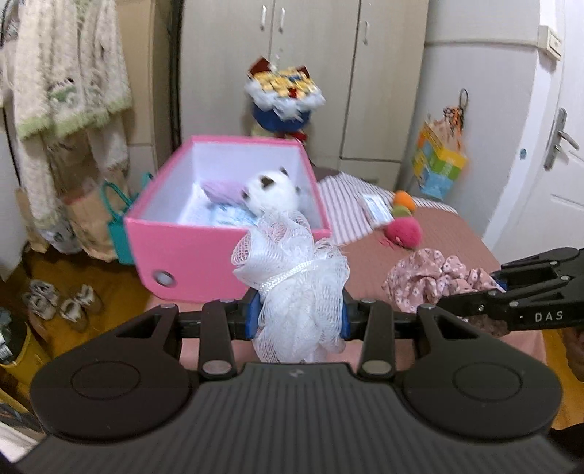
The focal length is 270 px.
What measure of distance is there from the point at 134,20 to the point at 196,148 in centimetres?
93.8

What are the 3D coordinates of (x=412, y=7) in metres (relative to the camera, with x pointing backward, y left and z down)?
(-0.839, -0.527, -0.974)

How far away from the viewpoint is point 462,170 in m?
0.848

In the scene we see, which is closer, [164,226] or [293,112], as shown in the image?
[164,226]

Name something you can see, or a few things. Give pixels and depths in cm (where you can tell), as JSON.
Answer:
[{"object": "white plush toy", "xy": [272, 191], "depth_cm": 38.0}, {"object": "white mesh bath puff", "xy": [292, 269]}, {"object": "pink box", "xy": [204, 255], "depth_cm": 25.3}]

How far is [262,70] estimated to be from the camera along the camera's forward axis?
816mm

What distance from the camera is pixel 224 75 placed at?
3.037ft

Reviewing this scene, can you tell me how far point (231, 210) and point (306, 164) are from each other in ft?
0.445

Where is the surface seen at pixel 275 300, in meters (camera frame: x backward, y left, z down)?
(-0.120, 0.009, 0.034)

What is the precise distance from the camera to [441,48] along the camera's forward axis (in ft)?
2.947

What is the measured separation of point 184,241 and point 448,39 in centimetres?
125.3

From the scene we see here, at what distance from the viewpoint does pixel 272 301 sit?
0.120 m

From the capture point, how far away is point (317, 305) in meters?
0.118

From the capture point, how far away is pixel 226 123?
1038 mm

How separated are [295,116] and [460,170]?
0.605m

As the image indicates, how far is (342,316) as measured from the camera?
11.5cm

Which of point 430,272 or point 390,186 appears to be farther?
point 390,186

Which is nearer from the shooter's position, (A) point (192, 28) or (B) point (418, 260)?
(B) point (418, 260)
